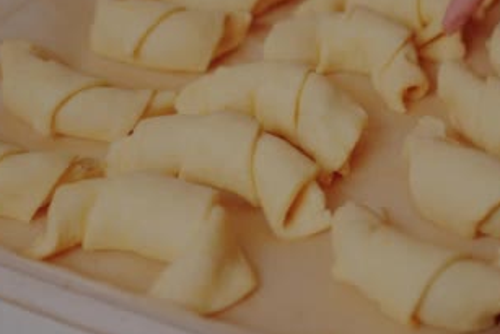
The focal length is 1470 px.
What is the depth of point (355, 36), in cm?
69.0
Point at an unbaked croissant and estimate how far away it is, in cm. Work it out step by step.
Pixel: (155, 235)
Opposite edges: (54, 197), (256, 279)
Apparent size = √((256 - 54)² + (279 - 197)²) = 218 px
True size ≈ 8.8 cm
Depth = focal length · true size / apparent size = 1470 · 8.8 / 218 = 59.3 cm
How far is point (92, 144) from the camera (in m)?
0.666
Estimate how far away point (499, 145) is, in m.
0.634
